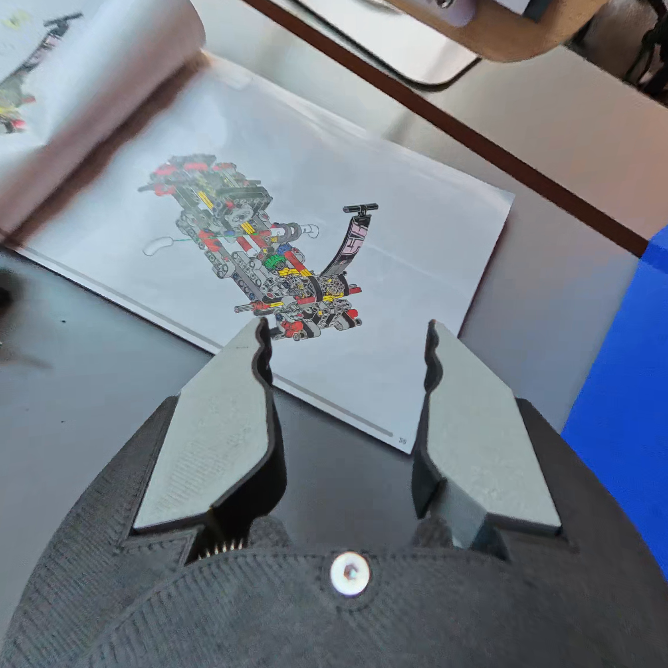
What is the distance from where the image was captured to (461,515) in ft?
0.204

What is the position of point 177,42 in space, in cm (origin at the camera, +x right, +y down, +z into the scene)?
(-10.2, -19.0, 22.9)

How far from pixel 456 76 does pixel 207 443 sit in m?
0.340

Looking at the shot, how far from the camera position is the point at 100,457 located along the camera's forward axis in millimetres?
157

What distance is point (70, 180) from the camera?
0.675 ft

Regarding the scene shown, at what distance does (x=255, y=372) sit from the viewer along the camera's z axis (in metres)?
0.100

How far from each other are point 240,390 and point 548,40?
25.5 centimetres

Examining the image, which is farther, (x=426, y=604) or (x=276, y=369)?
(x=276, y=369)

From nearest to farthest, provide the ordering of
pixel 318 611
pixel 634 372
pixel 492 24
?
pixel 318 611 < pixel 634 372 < pixel 492 24

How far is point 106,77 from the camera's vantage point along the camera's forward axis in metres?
0.204

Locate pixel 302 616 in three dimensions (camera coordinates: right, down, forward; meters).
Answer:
(-0.004, 0.040, 0.043)

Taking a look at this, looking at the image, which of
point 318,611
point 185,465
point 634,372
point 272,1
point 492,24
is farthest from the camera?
point 272,1

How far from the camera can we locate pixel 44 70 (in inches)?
7.92

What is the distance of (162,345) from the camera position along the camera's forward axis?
17.9cm

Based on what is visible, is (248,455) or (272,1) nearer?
(248,455)

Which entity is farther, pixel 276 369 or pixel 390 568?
pixel 276 369

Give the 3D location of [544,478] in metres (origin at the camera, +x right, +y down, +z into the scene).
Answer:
(0.045, 0.031, 0.065)

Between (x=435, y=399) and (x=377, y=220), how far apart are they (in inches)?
6.24

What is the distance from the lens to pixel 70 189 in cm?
20.4

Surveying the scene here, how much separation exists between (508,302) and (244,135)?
20.9 cm

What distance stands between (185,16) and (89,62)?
0.235ft

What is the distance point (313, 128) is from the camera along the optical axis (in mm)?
239

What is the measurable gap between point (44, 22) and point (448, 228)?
27.7cm
